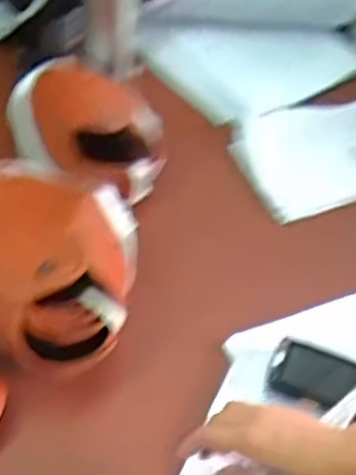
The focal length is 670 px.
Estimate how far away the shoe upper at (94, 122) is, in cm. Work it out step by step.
Edge pixels: (9, 96), (163, 164)
Physical span ≈ 22.0 cm
Span in the image = √((163 − 9)² + (164 − 96)²) = 168 px
Distance from the camera = focal length × physical span / span in the image = 670 × 22.0 / 168 = 87.7 cm
